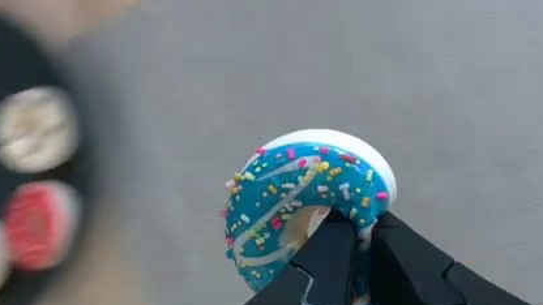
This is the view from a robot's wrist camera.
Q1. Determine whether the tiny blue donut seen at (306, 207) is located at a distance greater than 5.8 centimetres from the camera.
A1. yes

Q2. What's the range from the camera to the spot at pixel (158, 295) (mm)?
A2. I'd estimate 255 millimetres.

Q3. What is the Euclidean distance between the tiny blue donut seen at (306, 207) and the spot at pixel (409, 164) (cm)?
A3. About 11.6 centimetres.

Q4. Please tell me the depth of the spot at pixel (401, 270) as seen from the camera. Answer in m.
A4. Its depth is about 0.071 metres.

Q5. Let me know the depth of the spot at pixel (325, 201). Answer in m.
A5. About 0.098 metres.

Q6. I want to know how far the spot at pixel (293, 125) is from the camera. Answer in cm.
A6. Somewhere near 22.6 centimetres.

